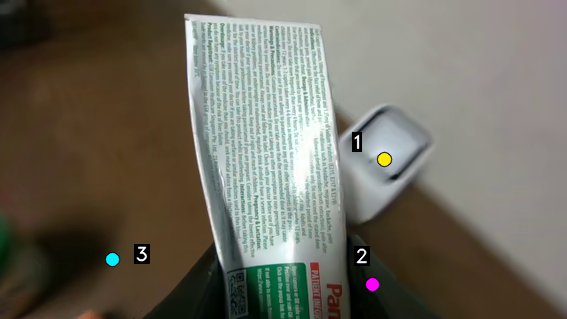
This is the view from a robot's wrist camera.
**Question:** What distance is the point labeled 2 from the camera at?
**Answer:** Maybe 6.7cm.

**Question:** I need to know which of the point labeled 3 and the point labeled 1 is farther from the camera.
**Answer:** The point labeled 1 is further away.

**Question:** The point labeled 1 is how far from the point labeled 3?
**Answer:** Straight line: 28.6cm.

